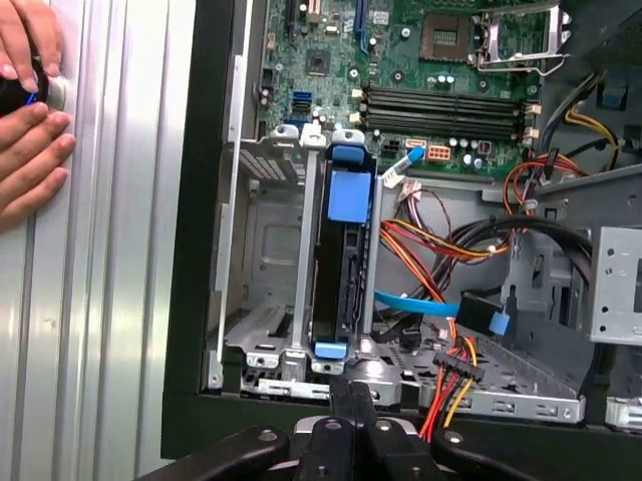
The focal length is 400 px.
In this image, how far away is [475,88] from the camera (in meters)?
0.35

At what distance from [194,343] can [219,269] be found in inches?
1.53

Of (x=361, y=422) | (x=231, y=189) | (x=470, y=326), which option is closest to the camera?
(x=361, y=422)

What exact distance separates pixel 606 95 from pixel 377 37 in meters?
0.21

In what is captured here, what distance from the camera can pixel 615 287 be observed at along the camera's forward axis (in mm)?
206

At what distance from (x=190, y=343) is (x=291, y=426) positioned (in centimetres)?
6.6

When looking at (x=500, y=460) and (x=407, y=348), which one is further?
(x=407, y=348)

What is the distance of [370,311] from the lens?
223 millimetres

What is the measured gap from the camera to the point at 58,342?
1.224 feet

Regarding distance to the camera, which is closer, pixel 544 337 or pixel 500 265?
pixel 544 337

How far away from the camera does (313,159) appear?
0.705ft

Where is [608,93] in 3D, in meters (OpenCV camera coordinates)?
(0.261, -0.138, 0.356)

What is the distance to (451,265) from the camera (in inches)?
12.15

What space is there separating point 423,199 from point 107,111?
1.009ft

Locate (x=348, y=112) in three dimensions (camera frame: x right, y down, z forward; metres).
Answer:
(0.024, -0.118, 0.350)

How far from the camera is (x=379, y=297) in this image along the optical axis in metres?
0.27

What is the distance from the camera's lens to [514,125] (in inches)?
13.52

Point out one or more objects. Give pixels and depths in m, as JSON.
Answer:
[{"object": "disk", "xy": [342, 271], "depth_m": 0.217}, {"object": "cage", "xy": [267, 291], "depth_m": 0.369}]
